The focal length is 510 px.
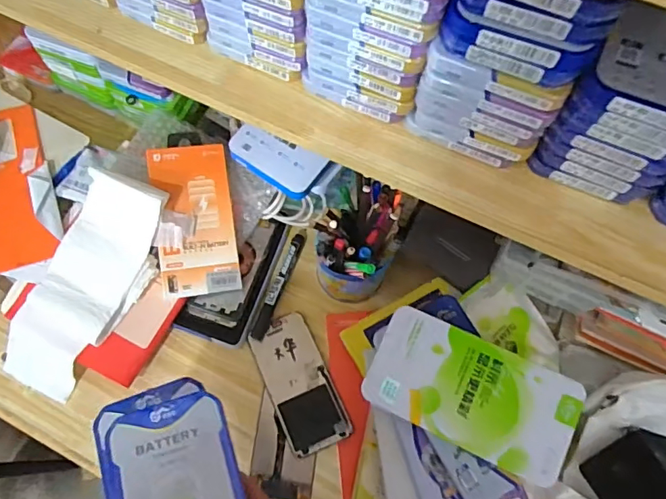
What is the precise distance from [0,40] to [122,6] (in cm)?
45.7

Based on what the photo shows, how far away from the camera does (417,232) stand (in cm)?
64.2

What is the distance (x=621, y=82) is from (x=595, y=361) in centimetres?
36.6

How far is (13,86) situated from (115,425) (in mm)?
650

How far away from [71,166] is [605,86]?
23.43 inches

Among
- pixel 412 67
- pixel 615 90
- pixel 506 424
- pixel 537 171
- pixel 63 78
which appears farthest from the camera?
pixel 63 78

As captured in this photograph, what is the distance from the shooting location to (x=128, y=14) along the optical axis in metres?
0.498

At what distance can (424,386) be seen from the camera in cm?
50.9

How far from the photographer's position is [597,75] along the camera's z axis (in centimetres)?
35.0

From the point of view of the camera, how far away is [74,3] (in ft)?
1.708

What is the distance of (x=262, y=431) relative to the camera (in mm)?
591

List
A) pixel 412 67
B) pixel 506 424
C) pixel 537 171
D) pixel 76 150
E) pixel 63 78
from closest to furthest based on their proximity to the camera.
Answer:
pixel 412 67 < pixel 537 171 < pixel 506 424 < pixel 76 150 < pixel 63 78

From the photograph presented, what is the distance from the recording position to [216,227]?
61.7 cm

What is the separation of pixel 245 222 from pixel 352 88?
10.02 inches

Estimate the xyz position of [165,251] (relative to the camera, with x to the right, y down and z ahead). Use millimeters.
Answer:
(-201, 3, 592)

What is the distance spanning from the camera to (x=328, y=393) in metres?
0.602

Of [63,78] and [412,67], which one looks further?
[63,78]

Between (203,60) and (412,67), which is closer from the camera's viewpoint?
(412,67)

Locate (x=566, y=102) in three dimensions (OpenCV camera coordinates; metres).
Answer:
(0.165, -0.105, 0.381)

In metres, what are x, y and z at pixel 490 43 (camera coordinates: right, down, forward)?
(0.101, -0.133, 0.343)

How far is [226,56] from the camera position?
1.601ft

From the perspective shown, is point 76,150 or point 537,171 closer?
point 537,171

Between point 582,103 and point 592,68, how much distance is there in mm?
25
